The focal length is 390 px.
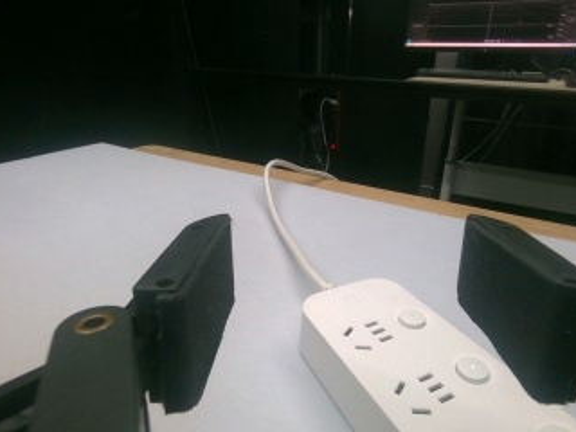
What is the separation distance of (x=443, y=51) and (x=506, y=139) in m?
0.582

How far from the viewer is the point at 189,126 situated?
170.6cm

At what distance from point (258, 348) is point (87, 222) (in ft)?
0.863

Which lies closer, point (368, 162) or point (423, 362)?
point (423, 362)

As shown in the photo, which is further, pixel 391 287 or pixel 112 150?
pixel 112 150

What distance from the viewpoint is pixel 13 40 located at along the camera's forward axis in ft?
3.493

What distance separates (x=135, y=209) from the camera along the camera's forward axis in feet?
1.440

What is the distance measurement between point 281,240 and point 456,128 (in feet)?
4.994

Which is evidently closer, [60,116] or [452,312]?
[452,312]

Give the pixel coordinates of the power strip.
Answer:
(407,359)

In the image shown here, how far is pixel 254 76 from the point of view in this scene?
1.379 m

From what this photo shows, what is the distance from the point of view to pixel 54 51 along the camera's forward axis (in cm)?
116.4

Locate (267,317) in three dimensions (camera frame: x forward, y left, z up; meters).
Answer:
(0.266, 0.014, -0.069)

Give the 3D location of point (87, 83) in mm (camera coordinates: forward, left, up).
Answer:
(1272, 640, 424)

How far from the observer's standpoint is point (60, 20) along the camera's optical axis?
1.161 m

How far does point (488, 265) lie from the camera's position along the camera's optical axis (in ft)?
0.296

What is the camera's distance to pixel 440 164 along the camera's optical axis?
2.069 meters

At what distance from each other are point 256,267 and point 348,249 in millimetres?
87
